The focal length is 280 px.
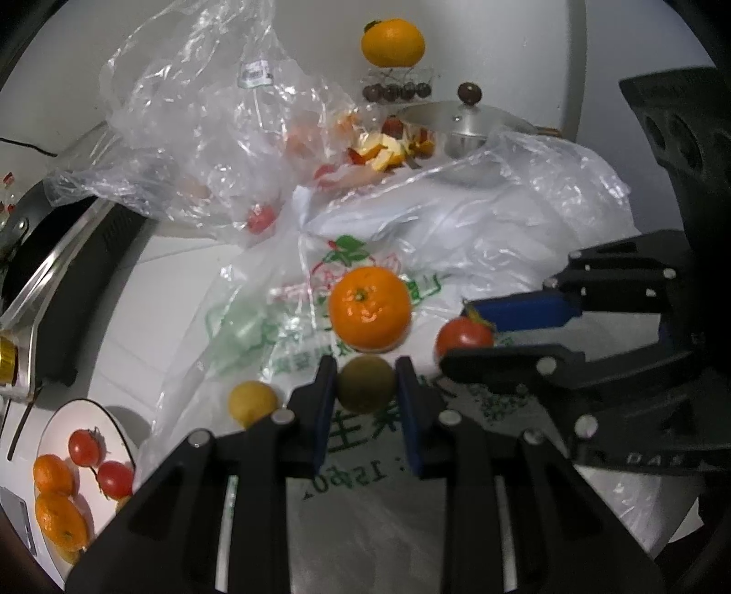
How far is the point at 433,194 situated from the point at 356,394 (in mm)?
117

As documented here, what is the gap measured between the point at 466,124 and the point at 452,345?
0.747 ft

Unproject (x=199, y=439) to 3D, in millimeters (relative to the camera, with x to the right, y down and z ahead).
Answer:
(-47, 41, 63)

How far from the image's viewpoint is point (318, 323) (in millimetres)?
164

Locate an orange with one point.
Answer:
(393, 41)

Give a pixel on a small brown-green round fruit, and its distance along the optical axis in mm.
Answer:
(365,383), 106 mm

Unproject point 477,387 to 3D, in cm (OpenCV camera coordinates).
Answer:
(6.1, 5.0, 13.8)

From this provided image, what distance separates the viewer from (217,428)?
4.76 inches

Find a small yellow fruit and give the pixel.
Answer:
(252, 402)

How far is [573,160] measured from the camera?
0.126 m

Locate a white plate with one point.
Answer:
(113, 425)

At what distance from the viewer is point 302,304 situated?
0.539 ft

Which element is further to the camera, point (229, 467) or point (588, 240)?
point (588, 240)

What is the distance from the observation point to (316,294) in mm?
165

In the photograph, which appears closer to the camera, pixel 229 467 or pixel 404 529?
pixel 229 467

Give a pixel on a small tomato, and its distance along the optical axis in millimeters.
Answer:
[259,219], 227 millimeters

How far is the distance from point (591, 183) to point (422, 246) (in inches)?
4.74

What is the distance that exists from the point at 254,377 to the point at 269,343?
0.023m

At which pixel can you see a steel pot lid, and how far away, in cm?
(465, 120), 23.0 cm

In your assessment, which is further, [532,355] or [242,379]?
[242,379]

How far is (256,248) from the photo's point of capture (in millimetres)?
166

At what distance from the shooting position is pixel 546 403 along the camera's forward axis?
0.232 ft

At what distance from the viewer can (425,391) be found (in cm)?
9.5
